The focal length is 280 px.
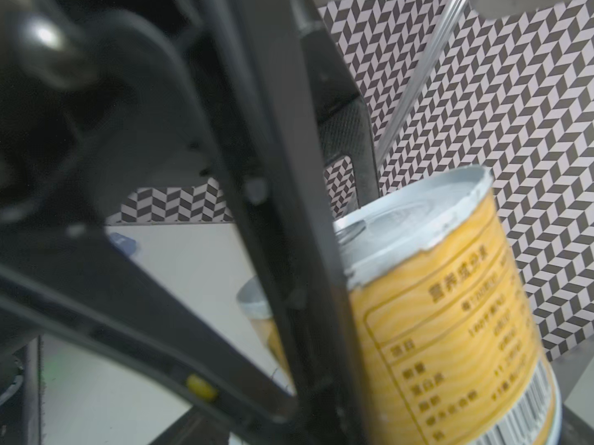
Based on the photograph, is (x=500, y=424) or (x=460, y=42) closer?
(x=500, y=424)

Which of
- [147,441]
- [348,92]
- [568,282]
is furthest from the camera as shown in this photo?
[568,282]

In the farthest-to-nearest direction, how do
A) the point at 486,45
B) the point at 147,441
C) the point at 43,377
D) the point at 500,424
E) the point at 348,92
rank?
the point at 486,45
the point at 43,377
the point at 147,441
the point at 348,92
the point at 500,424

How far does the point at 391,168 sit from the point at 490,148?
0.305m

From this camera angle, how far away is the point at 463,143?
647 millimetres

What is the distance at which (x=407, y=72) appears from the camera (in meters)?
0.734

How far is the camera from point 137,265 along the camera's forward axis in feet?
0.203

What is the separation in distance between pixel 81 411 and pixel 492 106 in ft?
2.898

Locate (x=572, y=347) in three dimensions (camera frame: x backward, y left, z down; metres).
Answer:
(-0.431, -0.554, 0.237)

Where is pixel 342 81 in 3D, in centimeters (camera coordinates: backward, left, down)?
(-10.0, -1.7, -4.6)

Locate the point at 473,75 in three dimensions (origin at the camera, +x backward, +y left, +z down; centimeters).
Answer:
(-62.9, -43.6, -34.6)

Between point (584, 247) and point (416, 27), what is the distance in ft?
2.006

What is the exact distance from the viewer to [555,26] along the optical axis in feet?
1.598

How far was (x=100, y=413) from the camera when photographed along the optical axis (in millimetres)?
388

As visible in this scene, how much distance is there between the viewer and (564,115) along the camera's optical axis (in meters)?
0.466

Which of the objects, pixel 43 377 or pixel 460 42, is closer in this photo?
pixel 43 377

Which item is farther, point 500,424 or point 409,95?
point 409,95

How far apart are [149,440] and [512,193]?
30.06 inches

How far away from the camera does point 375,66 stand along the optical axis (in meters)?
0.707

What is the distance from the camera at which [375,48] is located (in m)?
0.683

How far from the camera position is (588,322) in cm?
41.1

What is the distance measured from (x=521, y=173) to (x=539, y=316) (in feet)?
0.994

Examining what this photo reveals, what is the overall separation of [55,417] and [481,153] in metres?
0.848
